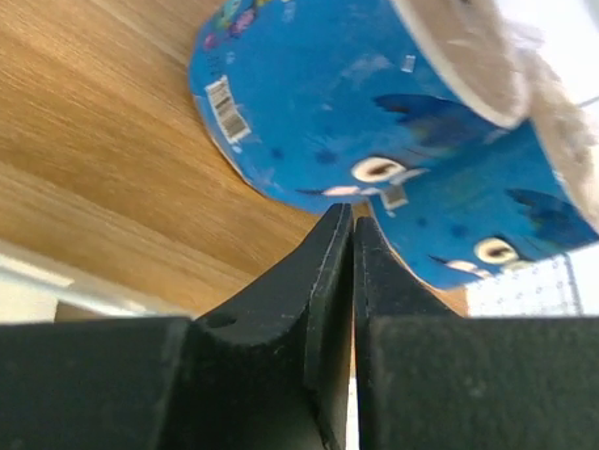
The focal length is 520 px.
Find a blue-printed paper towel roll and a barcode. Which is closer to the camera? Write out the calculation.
Blue-printed paper towel roll: pixel (361, 63), depth ≈ 17.0 cm
Barcode: pixel (232, 125), depth ≈ 20.0 cm
Comparison: 17.0 < 20.0
Closer: blue-printed paper towel roll
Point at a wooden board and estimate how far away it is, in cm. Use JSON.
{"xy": [84, 162], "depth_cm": 16.5}
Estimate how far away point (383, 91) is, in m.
0.173
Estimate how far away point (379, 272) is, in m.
0.098
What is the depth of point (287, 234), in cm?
22.4
